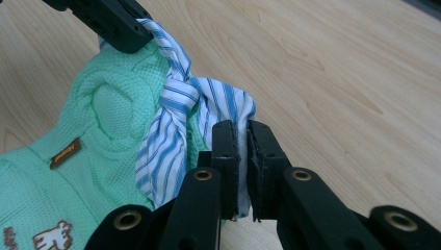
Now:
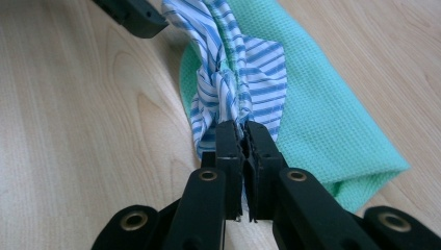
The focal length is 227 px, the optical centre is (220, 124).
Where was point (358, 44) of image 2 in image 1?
[245, 88]
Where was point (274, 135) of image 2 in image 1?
hidden
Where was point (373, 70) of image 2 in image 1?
[260, 111]
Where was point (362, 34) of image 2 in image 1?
[248, 78]
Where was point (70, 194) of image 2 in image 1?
out of view
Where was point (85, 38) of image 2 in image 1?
out of view
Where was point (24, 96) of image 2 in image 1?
out of view
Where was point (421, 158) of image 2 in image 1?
hidden
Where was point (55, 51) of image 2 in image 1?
out of view
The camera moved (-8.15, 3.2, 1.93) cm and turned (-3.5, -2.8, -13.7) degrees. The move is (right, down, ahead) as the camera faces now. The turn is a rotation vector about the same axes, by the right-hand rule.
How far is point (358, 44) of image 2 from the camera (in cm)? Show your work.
Match in image 1: (245, 88)
Lens distortion: small
Without the rotation = (245, 88) rotated by (3.5, 2.8, 13.7) degrees = (266, 82)
Parallax in x = 266 - 358 = -92 px
Pixels from centre = 266 - 220 = 46 px
Depth = (focal length * move right - pixels from centre * move ahead) / parallax = (227 * (-8.15) - 46 * 1.93) / (-92) = (-1850.05 - 88.78) / (-92) = -1938.83 / (-92) = 21.1 cm
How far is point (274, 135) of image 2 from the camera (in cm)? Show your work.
Match in image 1: hidden, so can't triangulate
Depth: about 14.8 cm
